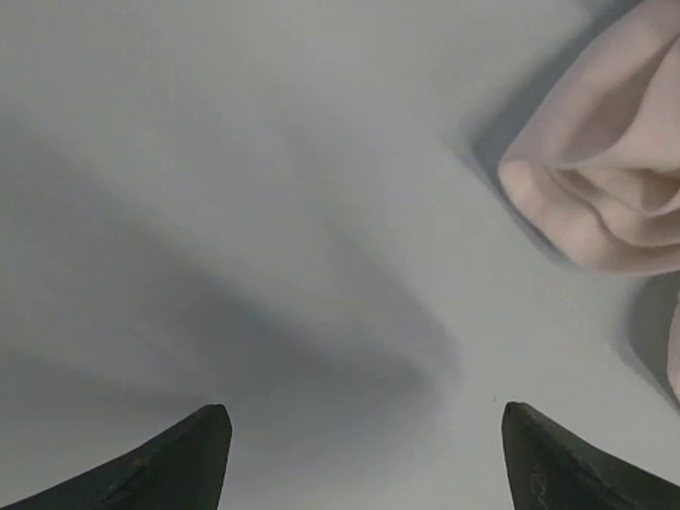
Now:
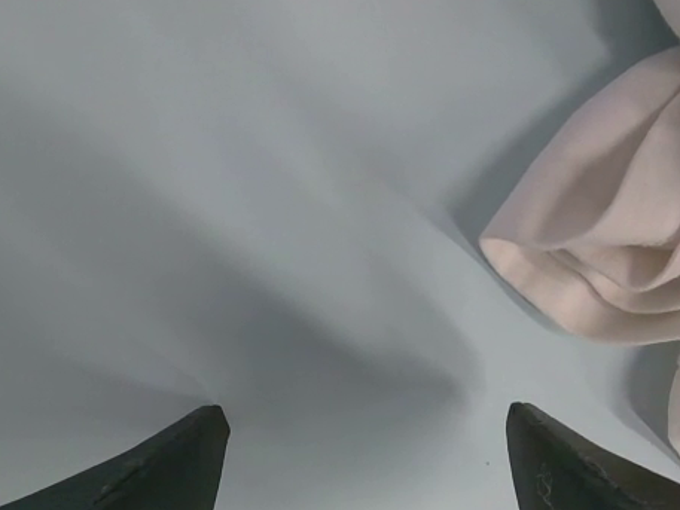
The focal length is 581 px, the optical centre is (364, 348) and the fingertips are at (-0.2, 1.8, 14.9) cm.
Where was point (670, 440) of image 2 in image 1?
[668, 375]
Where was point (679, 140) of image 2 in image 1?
out of view
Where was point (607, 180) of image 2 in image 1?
[623, 109]
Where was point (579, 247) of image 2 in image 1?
[596, 172]
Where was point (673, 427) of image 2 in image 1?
[673, 358]
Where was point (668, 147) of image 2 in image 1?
out of view
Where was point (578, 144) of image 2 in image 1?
[596, 71]
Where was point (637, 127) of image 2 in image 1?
[652, 56]
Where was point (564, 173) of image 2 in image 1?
[584, 98]
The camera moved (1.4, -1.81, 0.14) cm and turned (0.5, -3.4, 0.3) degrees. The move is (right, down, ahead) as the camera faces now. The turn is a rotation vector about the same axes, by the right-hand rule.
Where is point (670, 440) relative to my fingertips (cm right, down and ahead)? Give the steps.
Match in image 1: (668, 375)
Lens distortion: small
Corrected for the turn = (668, 375) rotated by (-0.5, 3.4, -0.3) degrees = (714, 379)
Shift in y = 379 - 440 = -61 px
Pixels from centre = 379 - 348 = 31 px
Depth = (focal length · move down - pixels from centre · move ahead) / shift = (581 · (-1.81) - 31 · 0.14) / (-61) = (-1051.61 - 4.34) / (-61) = -1055.95 / (-61) = 17.3 cm
Right of the camera ≈ 9.3 cm
Down from the camera ≈ 2.8 cm
Offset = (right, down, depth) - fingertips = (9.3, 2.8, 17.3) - (-0.2, 1.8, 14.9) = (9.5, 1.0, 2.4) cm
Between the fingers? no
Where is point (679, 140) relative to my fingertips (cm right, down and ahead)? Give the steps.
Match in image 1: out of view, so can't triangulate
Depth ≈ 13.1 cm
Right of the camera = (x - centre x) · depth / focal length = (679 - 364) · 13.1 / 581 = 7.1 cm
Down from the camera = (y - centre y) · depth / focal length = (140 - 348) · 13.1 / 581 = -4.7 cm
Offset = (right, down, depth) - fingertips = (7.1, -4.7, 13.1) - (-0.2, 1.8, 14.9) = (7.3, -6.5, -1.8) cm
Between the fingers? no
